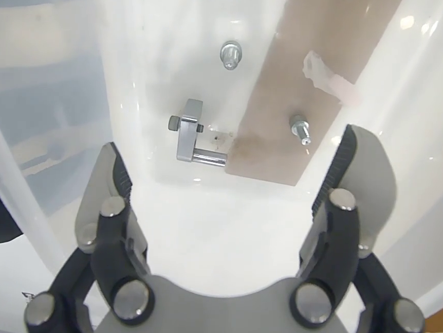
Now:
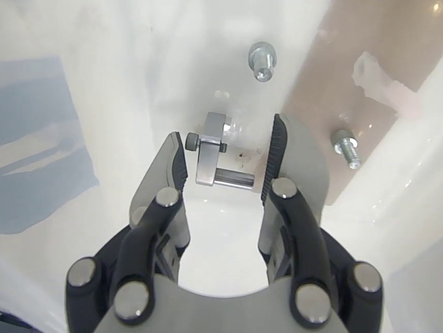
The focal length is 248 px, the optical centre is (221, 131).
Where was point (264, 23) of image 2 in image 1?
[233, 26]
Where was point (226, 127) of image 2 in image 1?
[203, 112]
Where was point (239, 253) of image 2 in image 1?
[218, 235]
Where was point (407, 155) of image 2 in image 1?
hidden
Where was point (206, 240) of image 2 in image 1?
[188, 223]
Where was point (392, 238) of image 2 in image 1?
hidden
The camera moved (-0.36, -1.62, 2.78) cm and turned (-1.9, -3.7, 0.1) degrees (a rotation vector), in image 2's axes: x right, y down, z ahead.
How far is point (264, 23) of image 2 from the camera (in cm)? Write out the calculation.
Same point in image 1: (233, 26)
Lens distortion: small
Without the rotation = (233, 26) rotated by (1.9, 3.7, -0.1) degrees = (249, 16)
Parallax in x = 249 - 264 = -15 px
Pixels from centre = 249 - 221 = 28 px
Depth = (focal length * move right - pixels from centre * move ahead) / parallax = (248 * (-0.36) - 28 * 2.78) / (-15) = (-89.28 - 77.84) / (-15) = -167.12 / (-15) = 11.1 cm
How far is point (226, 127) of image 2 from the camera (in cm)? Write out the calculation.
Same point in image 1: (203, 112)
Lens distortion: small
Without the rotation = (203, 112) rotated by (1.9, 3.7, -0.1) degrees = (219, 104)
Parallax in y = 104 - 127 = -23 px
Pixels from centre = 104 - 131 = -27 px
Depth = (focal length * move down - pixels from centre * move ahead) / parallax = (248 * (-1.62) - (-27) * 2.78) / (-23) = (-401.76 - (-75.06)) / (-23) = -326.7 / (-23) = 14.2 cm
